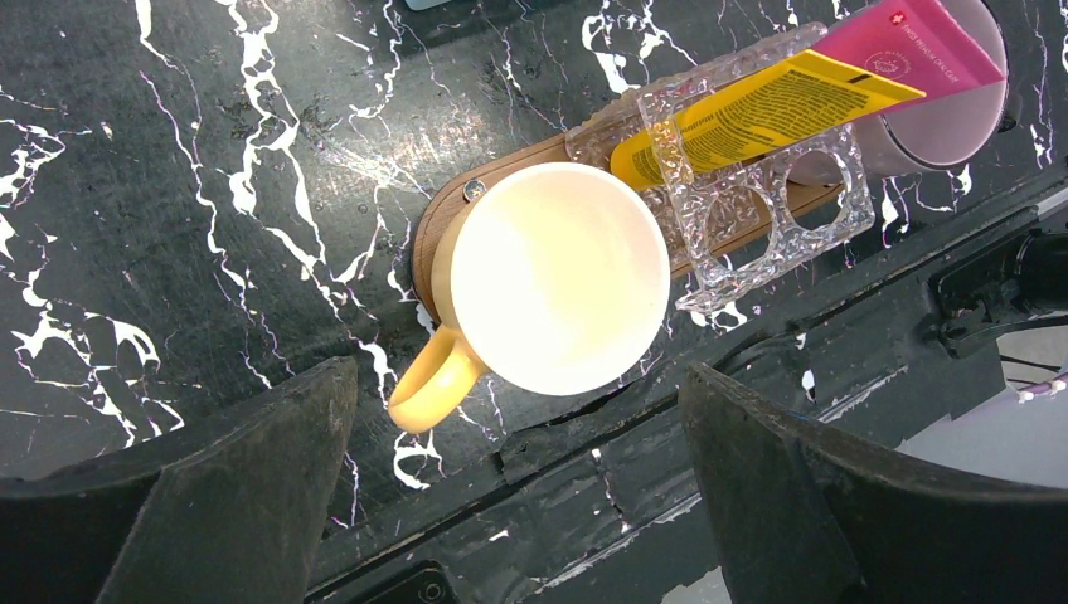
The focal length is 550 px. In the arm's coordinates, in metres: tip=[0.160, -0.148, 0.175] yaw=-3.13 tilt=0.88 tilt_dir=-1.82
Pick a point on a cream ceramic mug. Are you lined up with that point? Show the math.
Cream ceramic mug: at (551, 271)
Where the gripper would land if it went straight down: (487, 357)
Offset right in the picture ≈ 0.025 m
Offset up in the picture ≈ 0.029 m
Picture right, in the arm's axes = (cos(yaw), sin(yaw)) = (cos(-3.13), sin(-3.13)) = (-1.000, -0.012)
Picture up, in the arm's axes = (-sin(yaw), cos(yaw)) = (0.012, -1.000)
Move = offset right · picture right + offset up · picture up = 0.025 · (-1.000, -0.012) + 0.029 · (0.012, -1.000) = (-0.025, -0.029) m
New position = tip + move = (0.160, -0.148) + (-0.025, -0.029) = (0.135, -0.177) m
Distance to move = √((-0.025)² + (-0.029)²) = 0.038 m
Lined up (within 0.02 m)? 0.038 ≥ 0.02, so no
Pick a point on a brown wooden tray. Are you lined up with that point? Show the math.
Brown wooden tray: at (806, 198)
Where the gripper would land if it went straight down: (487, 357)
Offset right in the picture ≈ 0.166 m
Offset up in the picture ≈ 0.066 m
Picture right, in the arm's axes = (cos(yaw), sin(yaw)) = (cos(-3.13), sin(-3.13)) = (-1.000, -0.012)
Picture up, in the arm's axes = (-sin(yaw), cos(yaw)) = (0.012, -1.000)
Move = offset right · picture right + offset up · picture up = 0.166 · (-1.000, -0.012) + 0.066 · (0.012, -1.000) = (-0.165, -0.068) m
New position = tip + move = (0.160, -0.148) + (-0.165, -0.068) = (-0.005, -0.216) m
Distance to move = √((-0.165)² + (-0.068)²) = 0.178 m
Lined up (within 0.02 m)? 0.178 ≥ 0.02, so no
